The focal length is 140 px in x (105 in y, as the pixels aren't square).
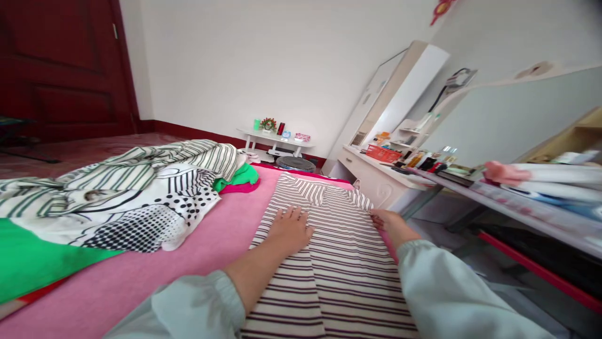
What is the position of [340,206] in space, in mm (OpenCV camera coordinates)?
(146, 174, 496)

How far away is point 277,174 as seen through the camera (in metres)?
0.619

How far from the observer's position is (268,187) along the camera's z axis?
496 mm

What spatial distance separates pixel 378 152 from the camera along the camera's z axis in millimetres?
1073

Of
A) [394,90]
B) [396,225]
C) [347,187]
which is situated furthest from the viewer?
[394,90]

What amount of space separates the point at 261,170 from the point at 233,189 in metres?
0.204

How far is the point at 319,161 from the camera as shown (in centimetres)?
236.5

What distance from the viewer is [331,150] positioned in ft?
6.698

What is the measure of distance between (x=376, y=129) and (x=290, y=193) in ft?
4.485

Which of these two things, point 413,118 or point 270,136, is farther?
point 270,136

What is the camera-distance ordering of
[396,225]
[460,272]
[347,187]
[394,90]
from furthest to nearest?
[394,90]
[347,187]
[396,225]
[460,272]

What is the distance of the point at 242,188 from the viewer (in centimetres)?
45.9

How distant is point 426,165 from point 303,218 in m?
0.901

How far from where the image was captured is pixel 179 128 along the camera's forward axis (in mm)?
2511

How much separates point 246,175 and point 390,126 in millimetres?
1503

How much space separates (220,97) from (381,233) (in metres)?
2.382

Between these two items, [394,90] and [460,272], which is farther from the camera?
[394,90]

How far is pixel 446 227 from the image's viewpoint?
2.449 feet

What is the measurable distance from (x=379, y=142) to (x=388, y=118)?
326 mm

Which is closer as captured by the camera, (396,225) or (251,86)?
(396,225)

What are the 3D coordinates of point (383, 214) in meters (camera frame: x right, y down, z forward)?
(0.224, 0.161, 0.375)

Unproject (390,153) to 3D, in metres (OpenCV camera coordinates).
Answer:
(0.604, -0.125, 0.940)

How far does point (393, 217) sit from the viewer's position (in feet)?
1.154
